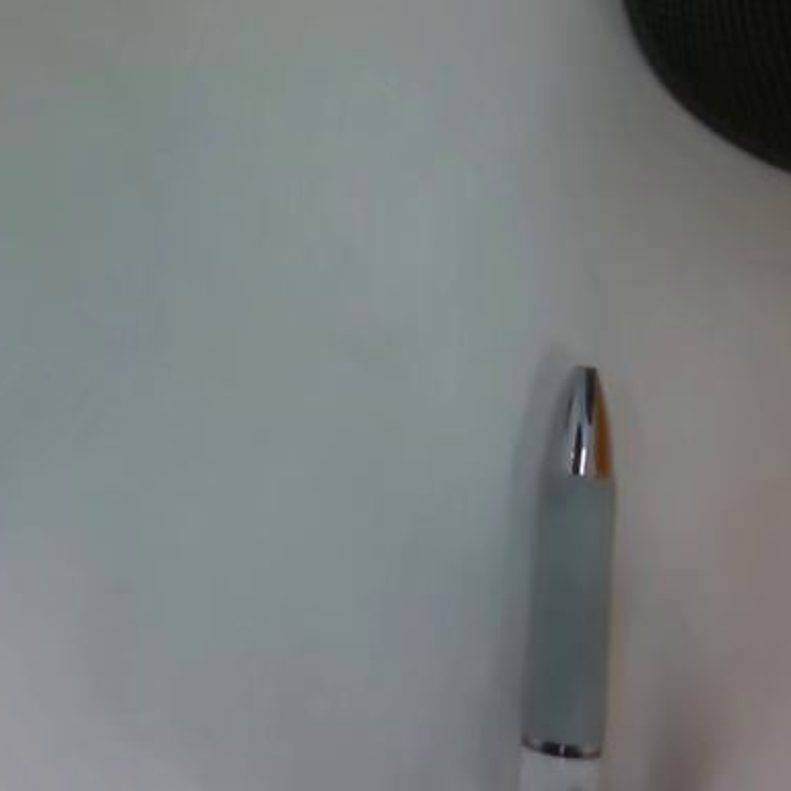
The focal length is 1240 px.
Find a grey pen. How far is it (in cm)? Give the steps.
Pixel: (563, 709)
Opposite edges: (534, 577), (610, 581)
Apparent span = √((610 − 534)² + (581 − 577)²) = 76 px
True span ≈ 1.1 cm
Distance from the camera = focal length × true span ÷ apparent span = 1240 × 1.1 ÷ 76 = 17.9 cm
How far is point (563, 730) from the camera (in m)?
0.182
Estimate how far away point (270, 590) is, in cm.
19.6
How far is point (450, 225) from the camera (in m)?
0.199
